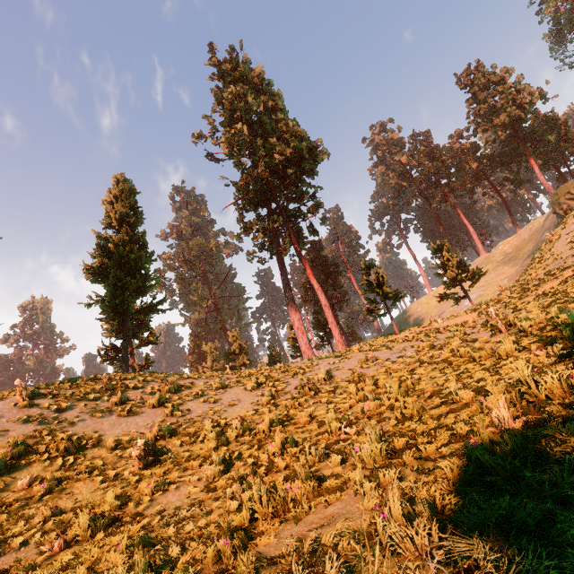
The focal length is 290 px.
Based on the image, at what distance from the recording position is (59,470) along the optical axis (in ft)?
23.2

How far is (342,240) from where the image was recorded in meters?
74.3

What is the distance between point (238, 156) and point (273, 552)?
30503 millimetres

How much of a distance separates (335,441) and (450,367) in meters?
4.36

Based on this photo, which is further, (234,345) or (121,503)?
(234,345)

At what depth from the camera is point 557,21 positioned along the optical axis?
57.9 metres

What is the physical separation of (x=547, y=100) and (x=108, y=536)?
6969 cm

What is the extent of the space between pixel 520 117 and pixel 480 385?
6816 cm

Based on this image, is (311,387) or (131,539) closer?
(131,539)

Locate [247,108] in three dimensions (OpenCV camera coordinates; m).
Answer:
(-4.34, -19.36, 31.20)

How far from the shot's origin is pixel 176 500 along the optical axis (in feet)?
17.5

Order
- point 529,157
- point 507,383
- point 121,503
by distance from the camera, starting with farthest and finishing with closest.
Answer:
point 529,157 > point 121,503 > point 507,383

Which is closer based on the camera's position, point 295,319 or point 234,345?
point 295,319

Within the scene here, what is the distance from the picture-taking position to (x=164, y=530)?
4.19 metres

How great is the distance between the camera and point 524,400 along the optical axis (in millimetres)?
3414

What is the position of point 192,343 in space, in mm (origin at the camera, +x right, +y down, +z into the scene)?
(-19967, 12018, 60562)

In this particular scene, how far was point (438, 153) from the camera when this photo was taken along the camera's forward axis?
5825 cm

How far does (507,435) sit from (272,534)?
2.46m

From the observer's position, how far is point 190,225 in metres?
71.8

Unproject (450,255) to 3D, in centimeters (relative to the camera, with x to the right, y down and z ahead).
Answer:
(1650, -321, 2894)

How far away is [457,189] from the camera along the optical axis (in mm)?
58219

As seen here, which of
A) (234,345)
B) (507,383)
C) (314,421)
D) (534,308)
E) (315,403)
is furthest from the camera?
(234,345)

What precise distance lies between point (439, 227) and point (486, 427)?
244ft
